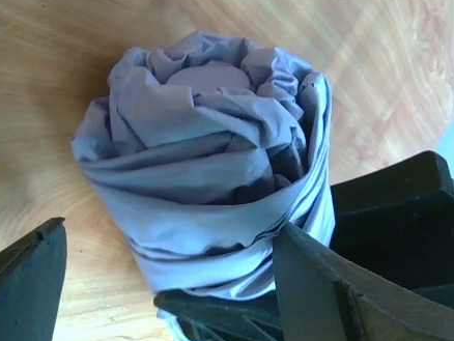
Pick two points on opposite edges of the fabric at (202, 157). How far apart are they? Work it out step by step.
Actual size ≈ 8.9 cm
Edge pixels: (199, 32), (206, 294)
Apparent size = √((206 − 199)² + (294 − 32)²) = 262 px
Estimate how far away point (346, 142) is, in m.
0.366
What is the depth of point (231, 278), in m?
0.152
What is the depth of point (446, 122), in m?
0.644
